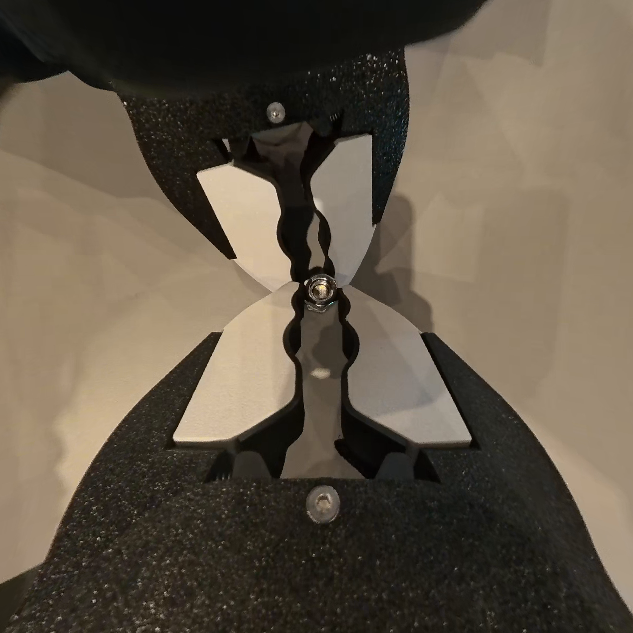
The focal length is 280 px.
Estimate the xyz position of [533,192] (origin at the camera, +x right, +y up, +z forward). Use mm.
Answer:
(148, 85, 187)

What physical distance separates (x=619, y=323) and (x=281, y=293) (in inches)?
8.95

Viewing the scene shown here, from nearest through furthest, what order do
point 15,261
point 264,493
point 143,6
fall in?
1. point 143,6
2. point 264,493
3. point 15,261

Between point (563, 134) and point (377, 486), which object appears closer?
point (377, 486)

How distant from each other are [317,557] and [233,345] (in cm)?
5.9

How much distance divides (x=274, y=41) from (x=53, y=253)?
0.215m

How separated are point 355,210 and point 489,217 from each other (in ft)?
0.388

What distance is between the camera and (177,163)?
0.098m

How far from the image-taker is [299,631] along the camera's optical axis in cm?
3.8

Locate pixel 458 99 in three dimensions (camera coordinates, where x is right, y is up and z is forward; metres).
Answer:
(0.099, 0.151, 0.189)

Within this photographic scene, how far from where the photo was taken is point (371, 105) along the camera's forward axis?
3.76 inches

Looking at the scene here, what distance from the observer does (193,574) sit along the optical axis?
0.139 feet

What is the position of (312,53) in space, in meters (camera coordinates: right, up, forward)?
(0.000, 0.032, 0.034)

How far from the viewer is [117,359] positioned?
177 millimetres

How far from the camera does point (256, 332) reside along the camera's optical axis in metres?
0.095

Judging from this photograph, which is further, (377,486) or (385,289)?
(385,289)

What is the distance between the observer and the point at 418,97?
0.188 m

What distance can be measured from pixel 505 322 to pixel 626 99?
0.186 m

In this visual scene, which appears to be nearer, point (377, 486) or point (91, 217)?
point (377, 486)

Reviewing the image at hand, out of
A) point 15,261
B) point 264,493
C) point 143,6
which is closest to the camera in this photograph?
point 143,6

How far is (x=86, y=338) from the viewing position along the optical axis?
17.7 centimetres

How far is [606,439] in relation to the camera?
0.590ft

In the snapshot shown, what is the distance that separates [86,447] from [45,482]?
29mm
